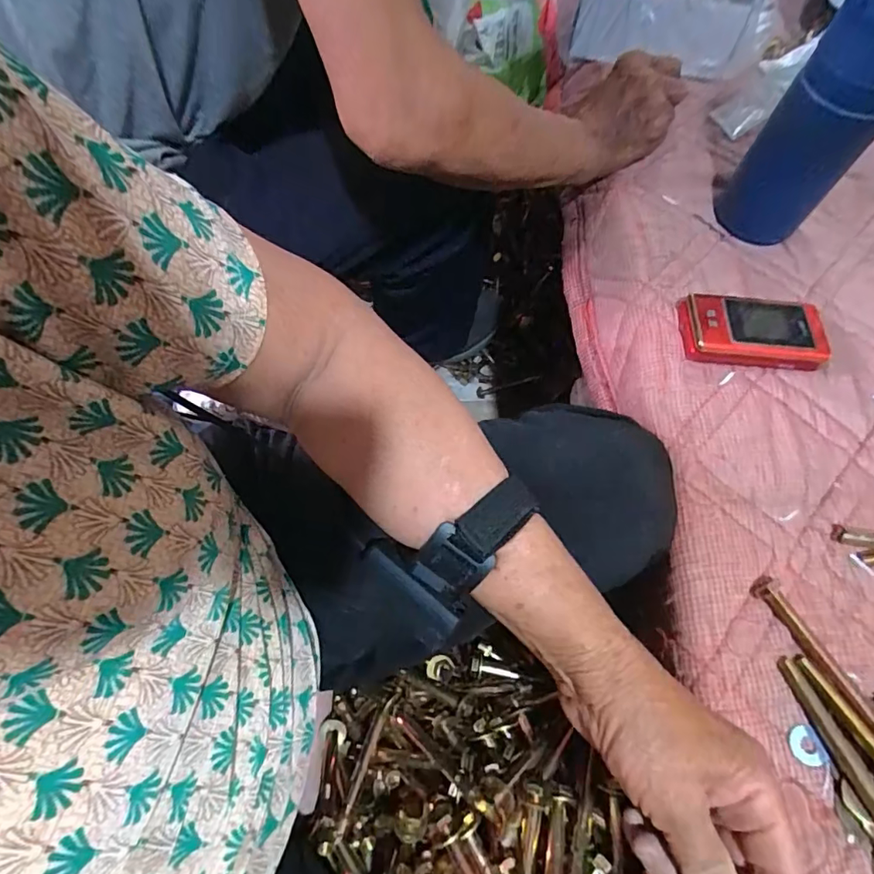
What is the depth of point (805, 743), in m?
0.280
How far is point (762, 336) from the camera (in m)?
0.389
